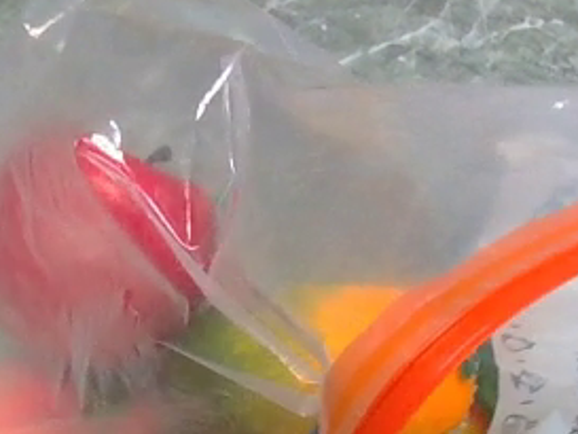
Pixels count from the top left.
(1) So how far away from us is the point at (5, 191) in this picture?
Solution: About 0.372 m
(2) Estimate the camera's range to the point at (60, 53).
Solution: About 0.416 m
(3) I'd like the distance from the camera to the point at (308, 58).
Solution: About 0.448 m
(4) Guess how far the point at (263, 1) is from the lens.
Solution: About 0.453 m
